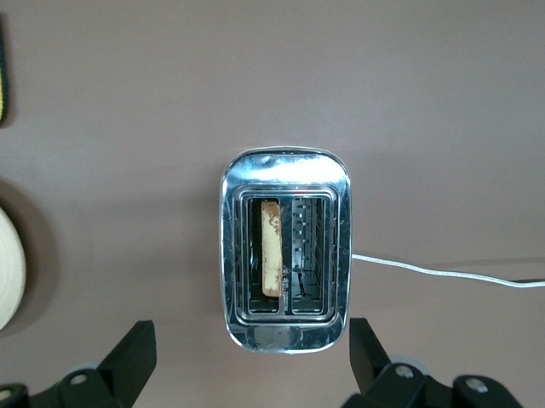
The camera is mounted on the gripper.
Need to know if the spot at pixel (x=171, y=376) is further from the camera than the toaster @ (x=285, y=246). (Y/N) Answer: Y.
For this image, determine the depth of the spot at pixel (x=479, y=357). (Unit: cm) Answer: The depth is 58.9cm.
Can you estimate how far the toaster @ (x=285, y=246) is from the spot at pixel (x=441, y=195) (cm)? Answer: Looks like 32.1cm.
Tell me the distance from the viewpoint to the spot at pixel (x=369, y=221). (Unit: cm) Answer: 55.8cm from the camera.
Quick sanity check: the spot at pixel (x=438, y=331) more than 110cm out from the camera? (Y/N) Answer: N.
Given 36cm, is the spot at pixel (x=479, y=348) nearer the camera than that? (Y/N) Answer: N.
